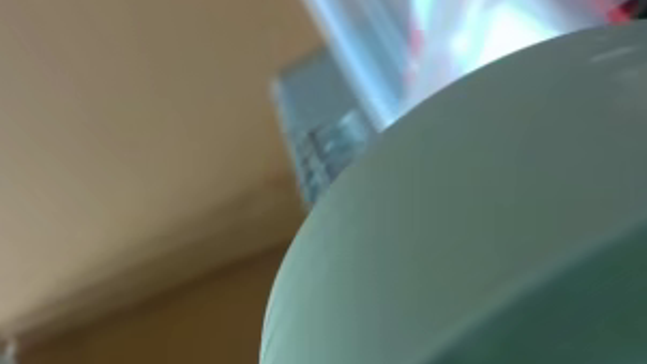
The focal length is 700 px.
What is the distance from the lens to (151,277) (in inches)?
45.97

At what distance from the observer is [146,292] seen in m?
1.178

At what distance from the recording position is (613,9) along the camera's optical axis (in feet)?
0.697

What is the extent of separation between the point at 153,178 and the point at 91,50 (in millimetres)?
304

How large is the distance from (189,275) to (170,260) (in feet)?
0.146

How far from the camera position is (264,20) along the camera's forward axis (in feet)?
2.328

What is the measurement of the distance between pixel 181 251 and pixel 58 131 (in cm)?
47.1

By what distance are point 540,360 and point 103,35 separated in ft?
1.870

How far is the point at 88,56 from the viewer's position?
63.6 centimetres

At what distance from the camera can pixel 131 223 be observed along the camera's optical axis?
1.001 metres

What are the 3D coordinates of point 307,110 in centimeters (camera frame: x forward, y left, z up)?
(58.2, 1.5, 5.9)

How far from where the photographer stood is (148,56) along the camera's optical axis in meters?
0.675

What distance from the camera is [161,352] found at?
45.14 inches

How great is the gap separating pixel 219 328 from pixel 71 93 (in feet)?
1.919

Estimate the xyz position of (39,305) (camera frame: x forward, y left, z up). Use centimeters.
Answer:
(113.6, 48.4, -21.0)

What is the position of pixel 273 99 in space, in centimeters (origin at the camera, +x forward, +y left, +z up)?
(86.8, 6.5, 10.2)

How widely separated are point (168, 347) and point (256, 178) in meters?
0.343

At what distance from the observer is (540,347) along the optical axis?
0.128 metres
